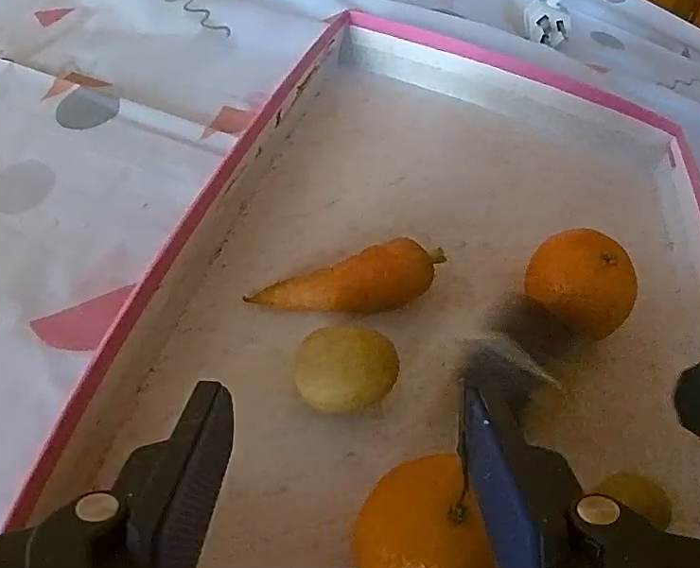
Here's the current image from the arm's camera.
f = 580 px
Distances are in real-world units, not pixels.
A straight line from the spot at pixel [326, 331] to the spot at pixel [358, 146] would be 112 mm long.
From the lens, the spot at pixel [294, 395] is about 165 mm away.
The range from the camera to the spot at pixel [475, 534] is 115 mm.
Between the spot at pixel [51, 163] and the spot at pixel [326, 331], the more distant from the lens is the spot at pixel [51, 163].
The depth of the spot at pixel [358, 146] is 243 mm.
From where the picture was taken, the spot at pixel [533, 101] is about 274 mm away.
